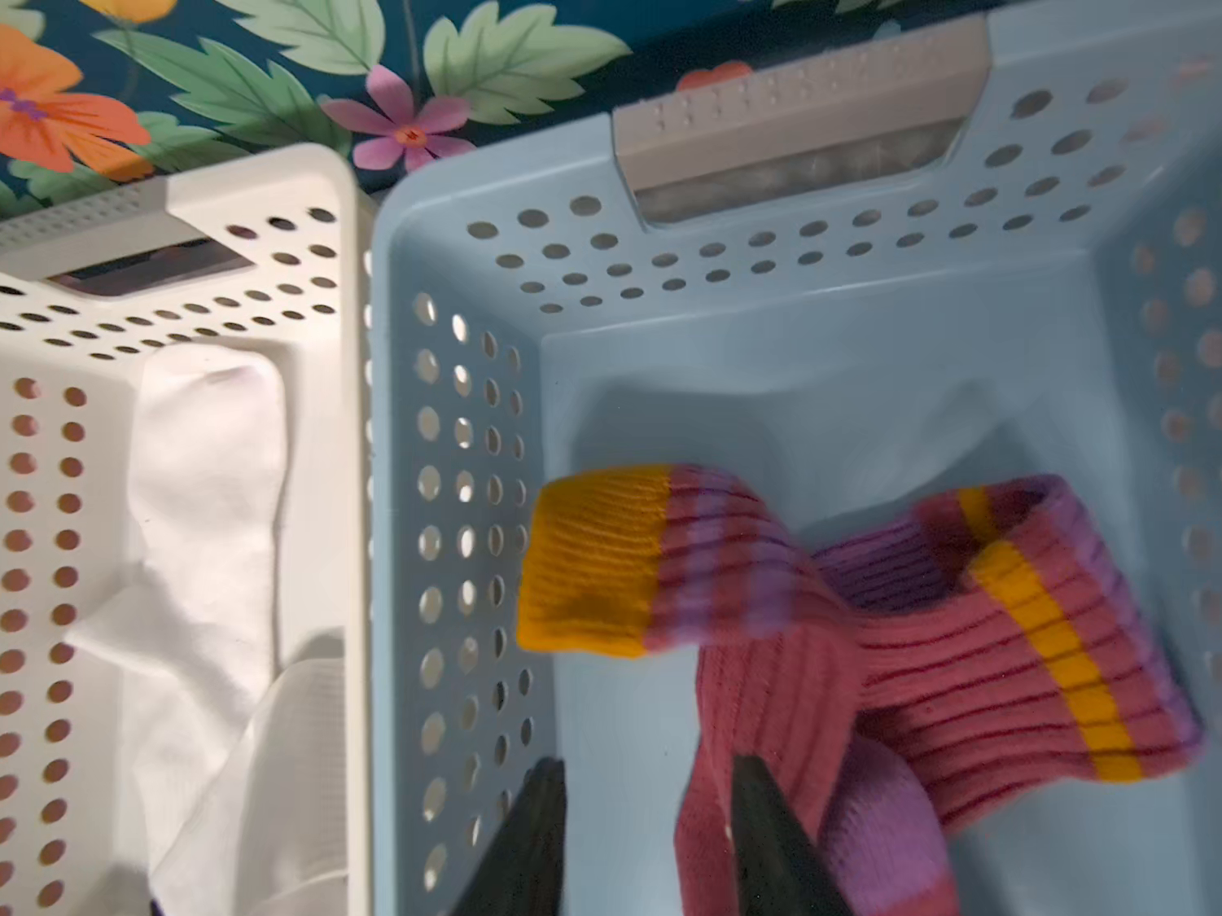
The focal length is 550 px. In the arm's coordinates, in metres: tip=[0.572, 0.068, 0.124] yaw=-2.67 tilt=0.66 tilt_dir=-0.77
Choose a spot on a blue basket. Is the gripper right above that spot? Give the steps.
Blue basket: pixel (800, 388)
Going straight down, the gripper lands at: (687, 704)
Error right in the picture ≈ 0.035 m
Error up in the picture ≈ 0.093 m
Picture right, in the arm's axes = (cos(yaw), sin(yaw)) = (cos(-2.67), sin(-2.67)) = (-0.891, -0.454)
Picture up, in the arm's axes = (-sin(yaw), cos(yaw)) = (0.454, -0.891)
Move = error right · picture right + error up · picture up = 0.035 · (-0.891, -0.454) + 0.093 · (0.454, -0.891) = (0.011, -0.099) m
New position = tip + move = (0.572, 0.068) + (0.011, -0.099) = (0.583, -0.031) m
Length of the move = √(0.011² + (-0.099)²) = 0.100 m
Lined up (within 0.02 m)? 0.100 ≥ 0.02, so no
